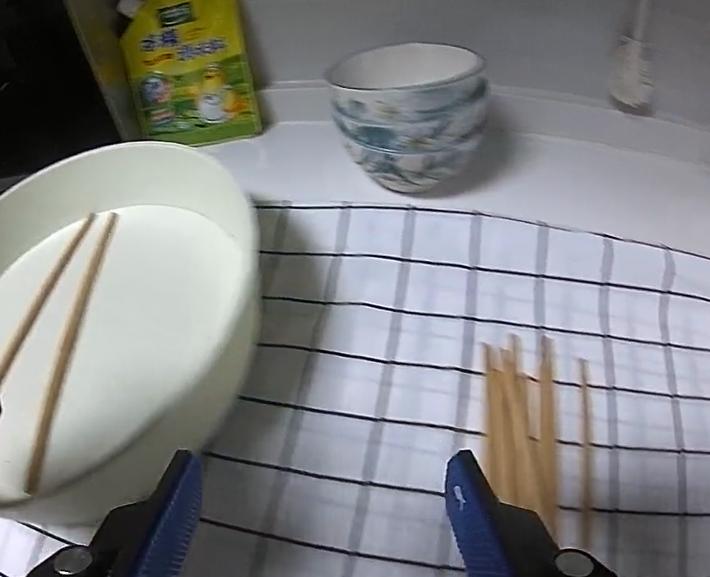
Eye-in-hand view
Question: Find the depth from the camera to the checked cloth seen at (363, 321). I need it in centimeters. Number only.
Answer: 32.3

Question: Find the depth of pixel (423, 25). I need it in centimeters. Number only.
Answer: 40.5

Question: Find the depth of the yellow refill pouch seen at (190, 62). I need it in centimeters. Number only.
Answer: 43.8

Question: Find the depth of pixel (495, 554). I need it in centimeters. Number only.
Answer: 8.3

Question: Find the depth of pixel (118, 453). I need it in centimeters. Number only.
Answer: 19.1

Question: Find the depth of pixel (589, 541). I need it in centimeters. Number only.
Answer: 22.2

